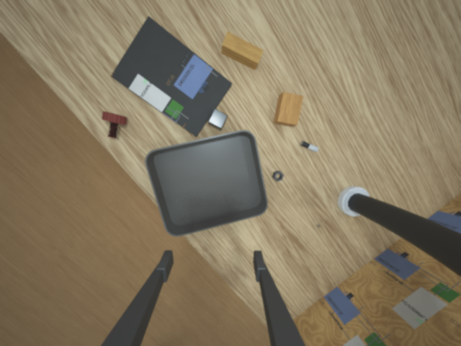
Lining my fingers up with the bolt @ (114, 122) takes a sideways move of 24.8 centimetres left.
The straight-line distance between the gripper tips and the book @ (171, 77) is 42.2 centimetres.
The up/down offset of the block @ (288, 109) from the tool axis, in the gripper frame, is 11.9 centimetres up.
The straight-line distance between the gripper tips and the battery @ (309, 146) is 43.3 centimetres.
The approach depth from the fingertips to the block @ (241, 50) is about 36.0 centimetres.
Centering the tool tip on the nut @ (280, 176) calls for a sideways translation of 16.1 centimetres right.
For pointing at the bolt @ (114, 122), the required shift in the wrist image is up.
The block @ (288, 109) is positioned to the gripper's right.
